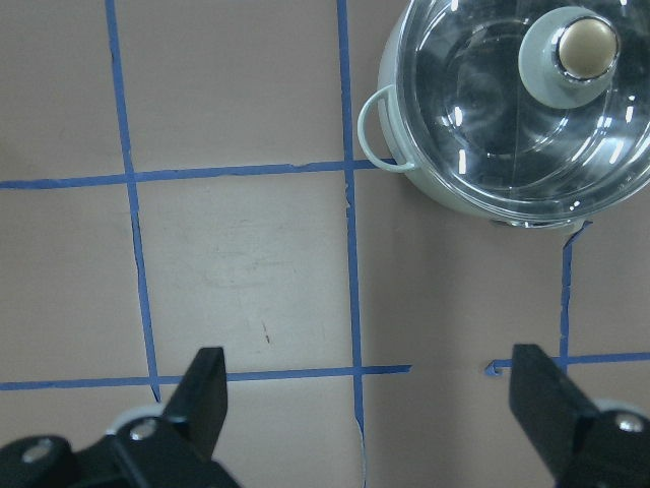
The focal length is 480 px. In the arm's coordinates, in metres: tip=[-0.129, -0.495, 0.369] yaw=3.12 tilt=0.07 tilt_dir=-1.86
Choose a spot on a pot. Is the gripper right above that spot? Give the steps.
Pot: pixel (513, 104)
Where the gripper would land: (345, 229)
Gap right in the picture ~ 0.163 m
Gap up in the picture ~ 0.125 m
Picture right, in the arm's axes = (cos(yaw), sin(yaw)) = (cos(3.12), sin(3.12)) = (-1.000, 0.022)
Picture up, in the arm's axes = (-sin(yaw), cos(yaw)) = (-0.022, -1.000)
Move = gap right * picture right + gap up * picture up = 0.163 * (-1.000, 0.022) + 0.125 * (-0.022, -1.000) = (-0.166, -0.121) m
Goal = tip + move = (-0.129, -0.495) + (-0.166, -0.121) = (-0.295, -0.616) m
Length of the move = sqrt((-0.166)**2 + (-0.121)**2) = 0.205 m
Lined up (within 0.02 m)? 0.205 >= 0.02, so no
